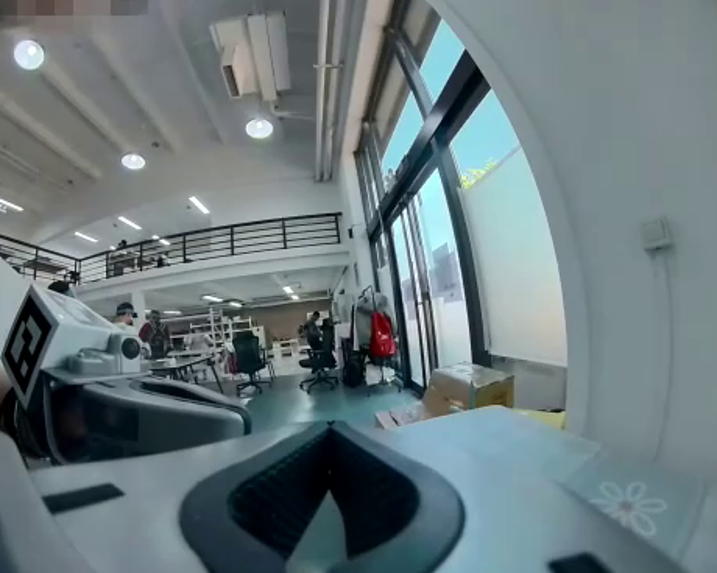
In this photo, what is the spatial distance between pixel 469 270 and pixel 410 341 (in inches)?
67.32

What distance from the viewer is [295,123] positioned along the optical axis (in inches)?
177.83

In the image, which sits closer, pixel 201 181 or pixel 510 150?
pixel 510 150

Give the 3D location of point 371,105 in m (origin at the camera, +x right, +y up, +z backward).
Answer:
(0.289, 3.223, -3.660)

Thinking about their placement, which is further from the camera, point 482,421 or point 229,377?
point 229,377

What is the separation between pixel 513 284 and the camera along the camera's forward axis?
4.708 feet

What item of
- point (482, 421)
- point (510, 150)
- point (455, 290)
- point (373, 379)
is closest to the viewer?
point (482, 421)

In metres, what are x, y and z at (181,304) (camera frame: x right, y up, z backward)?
(-4.760, -0.410, -5.303)

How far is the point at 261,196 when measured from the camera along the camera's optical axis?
5.307 metres

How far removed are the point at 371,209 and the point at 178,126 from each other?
457.3cm

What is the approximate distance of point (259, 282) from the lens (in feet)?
18.209

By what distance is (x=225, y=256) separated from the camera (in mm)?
5064

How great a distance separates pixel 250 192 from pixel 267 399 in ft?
15.584

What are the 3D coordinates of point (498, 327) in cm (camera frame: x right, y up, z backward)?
(104.8, -29.1, -161.9)

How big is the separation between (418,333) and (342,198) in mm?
3896

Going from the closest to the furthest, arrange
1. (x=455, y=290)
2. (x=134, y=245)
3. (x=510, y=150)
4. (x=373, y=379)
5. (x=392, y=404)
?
(x=510, y=150) < (x=455, y=290) < (x=392, y=404) < (x=373, y=379) < (x=134, y=245)

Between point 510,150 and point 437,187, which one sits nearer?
point 510,150

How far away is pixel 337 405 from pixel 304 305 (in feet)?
11.136

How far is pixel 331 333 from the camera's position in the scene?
4371 millimetres

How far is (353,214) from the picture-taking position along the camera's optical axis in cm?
486.7

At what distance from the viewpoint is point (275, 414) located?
2739 millimetres

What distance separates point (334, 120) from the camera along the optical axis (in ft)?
14.094

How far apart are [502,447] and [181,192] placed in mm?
6828
